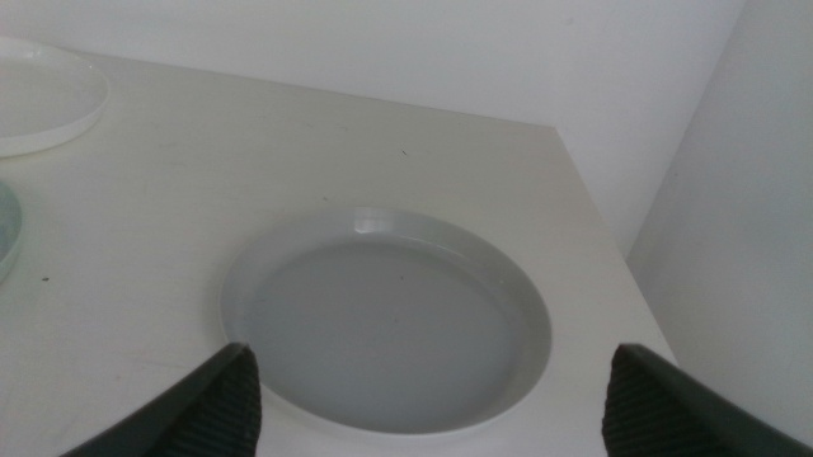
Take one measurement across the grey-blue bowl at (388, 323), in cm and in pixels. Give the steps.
Real span ≈ 18.7 cm
Edge pixels: (222, 293), (550, 348)
Apparent span = √((550 - 222)² + (348 - 293)²) = 333 px
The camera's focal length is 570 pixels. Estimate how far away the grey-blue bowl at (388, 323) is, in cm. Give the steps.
Depth = focal length · real span / apparent span = 570 · 18.7 / 333 = 32.0 cm
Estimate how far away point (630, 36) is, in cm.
59.0
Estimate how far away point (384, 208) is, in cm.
40.8
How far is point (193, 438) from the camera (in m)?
0.085
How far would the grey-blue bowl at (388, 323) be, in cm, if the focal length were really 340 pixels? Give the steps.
Depth = focal length · real span / apparent span = 340 · 18.7 / 333 = 19.1 cm
